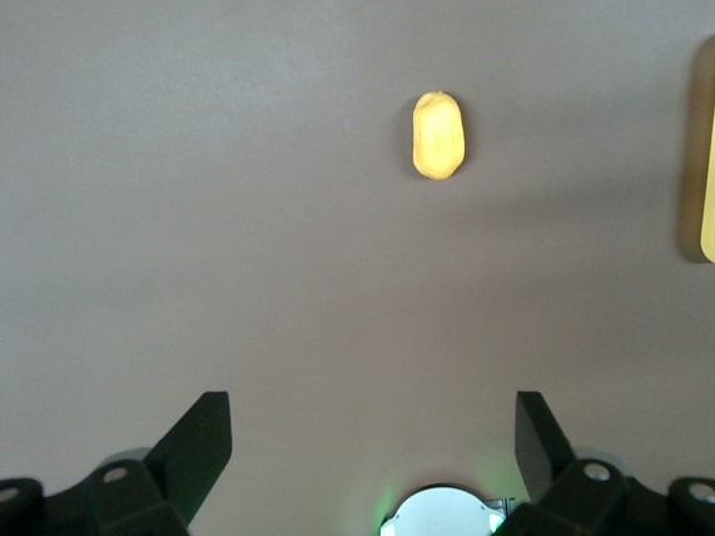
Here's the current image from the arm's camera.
the pale yellow potato at (438, 144) side relative to gripper (left/right): right
Image vertical correction to aim the fingers at the pale yellow potato at (438, 144): up
tool tip to the pale yellow potato at (438, 144) along axis: 357 millimeters
